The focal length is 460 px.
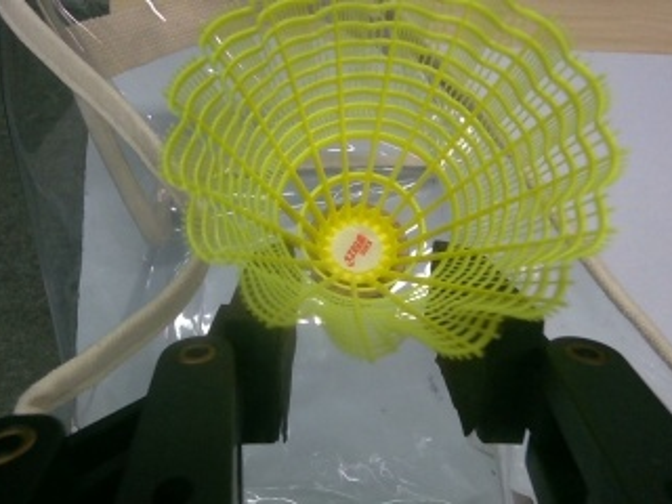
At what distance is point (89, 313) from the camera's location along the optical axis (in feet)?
0.875

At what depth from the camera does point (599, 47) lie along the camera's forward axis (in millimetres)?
400

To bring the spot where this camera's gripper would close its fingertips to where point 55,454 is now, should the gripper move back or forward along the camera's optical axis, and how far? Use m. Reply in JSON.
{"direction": "back", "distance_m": 0.060}

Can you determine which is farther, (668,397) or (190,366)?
(668,397)

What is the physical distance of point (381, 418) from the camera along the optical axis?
0.928 feet

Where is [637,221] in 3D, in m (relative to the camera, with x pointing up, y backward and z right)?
(0.023, -0.356, 0.230)

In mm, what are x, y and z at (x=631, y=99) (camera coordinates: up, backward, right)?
(126, -385, 244)

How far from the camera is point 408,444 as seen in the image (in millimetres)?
282

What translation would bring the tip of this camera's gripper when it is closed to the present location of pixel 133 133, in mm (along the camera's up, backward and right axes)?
(46, -31, -71)

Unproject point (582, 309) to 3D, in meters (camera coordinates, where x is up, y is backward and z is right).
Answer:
(-0.041, -0.328, 0.174)

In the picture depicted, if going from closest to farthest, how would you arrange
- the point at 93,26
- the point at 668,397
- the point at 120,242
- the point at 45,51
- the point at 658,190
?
the point at 45,51 < the point at 93,26 < the point at 120,242 < the point at 668,397 < the point at 658,190

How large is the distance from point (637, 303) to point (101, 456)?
37.3 centimetres

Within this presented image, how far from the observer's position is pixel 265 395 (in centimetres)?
7.6

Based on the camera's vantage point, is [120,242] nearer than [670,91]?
Yes

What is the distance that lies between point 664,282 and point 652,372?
0.069 meters

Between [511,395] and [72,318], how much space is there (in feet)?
0.872

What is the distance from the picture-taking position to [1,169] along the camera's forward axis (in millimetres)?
971

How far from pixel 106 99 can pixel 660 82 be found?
441 mm

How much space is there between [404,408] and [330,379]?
0.050 meters

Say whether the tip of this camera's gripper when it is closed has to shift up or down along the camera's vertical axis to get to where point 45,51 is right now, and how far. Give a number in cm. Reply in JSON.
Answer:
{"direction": "up", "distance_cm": 7.6}

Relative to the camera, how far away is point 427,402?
28.9cm

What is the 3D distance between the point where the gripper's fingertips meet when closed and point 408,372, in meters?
0.195

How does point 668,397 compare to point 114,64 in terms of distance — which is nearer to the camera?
point 114,64

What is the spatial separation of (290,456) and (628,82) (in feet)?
1.304

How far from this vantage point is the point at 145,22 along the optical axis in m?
0.220

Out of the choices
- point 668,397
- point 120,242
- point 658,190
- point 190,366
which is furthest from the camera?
point 658,190

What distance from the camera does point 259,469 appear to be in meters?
0.263
